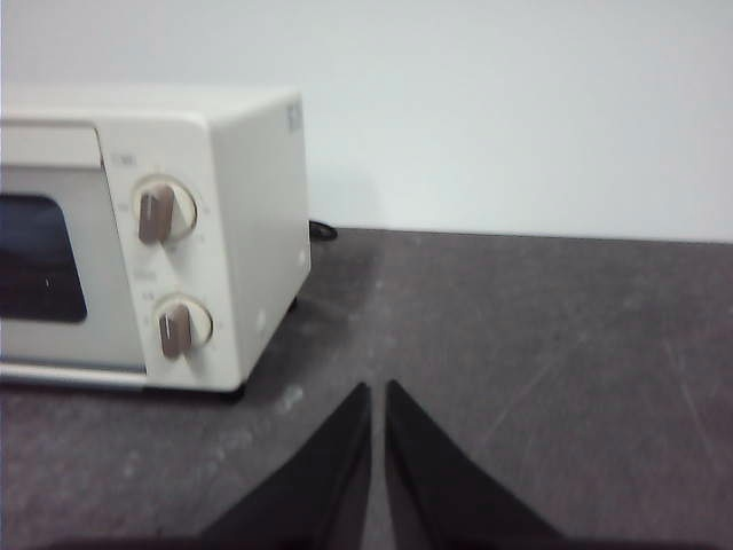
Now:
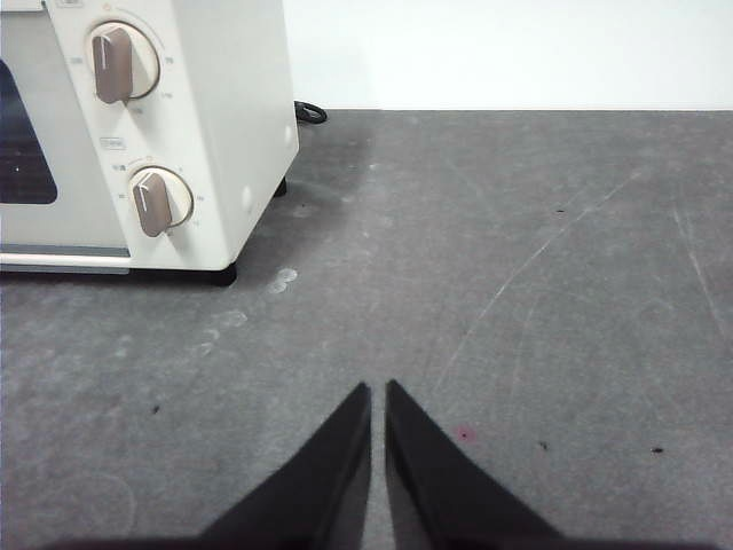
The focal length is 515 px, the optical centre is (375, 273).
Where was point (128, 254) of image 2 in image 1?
[145, 373]
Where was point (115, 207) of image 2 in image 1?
[138, 331]
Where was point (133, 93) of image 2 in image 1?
[170, 236]
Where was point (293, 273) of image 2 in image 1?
[299, 392]
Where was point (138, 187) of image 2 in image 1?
[164, 317]
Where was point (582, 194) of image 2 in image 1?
[577, 320]
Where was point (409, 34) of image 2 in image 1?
[415, 166]
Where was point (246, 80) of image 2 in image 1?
[269, 217]
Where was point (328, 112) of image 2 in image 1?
[338, 230]
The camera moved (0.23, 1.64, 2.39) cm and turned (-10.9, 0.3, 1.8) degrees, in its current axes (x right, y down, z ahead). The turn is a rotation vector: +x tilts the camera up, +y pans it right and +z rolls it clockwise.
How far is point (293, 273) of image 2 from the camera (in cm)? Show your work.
In image 1: (299, 392)
Lens distortion: small
Without the rotation = (299, 392) rotated by (10.9, -0.3, -1.8) degrees = (300, 294)
Disparity in y = 294 − 273 = 21 px
Pixels from centre = 294 − 273 = 21 px
Depth = (focal length × move down − pixels from centre × move ahead) / disparity = (515 × 1.64 − 21 × 2.39) / 21 = (844.6 − 50.19) / 21 = 794.41 / 21 = 37.8 cm
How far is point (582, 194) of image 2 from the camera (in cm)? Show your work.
In image 1: (577, 320)
Lens distortion: small
Without the rotation = (577, 320) rotated by (10.9, -0.3, -1.8) degrees = (574, 215)
Disparity in y = 215 − 194 = 21 px
Pixels from centre = 215 − 273 = -58 px
Depth = (focal length × move down − pixels from centre × move ahead) / disparity = (515 × 1.64 − (-58) × 2.39) / 21 = (844.6 − (-138.62)) / 21 = 983.22 / 21 = 46.8 cm
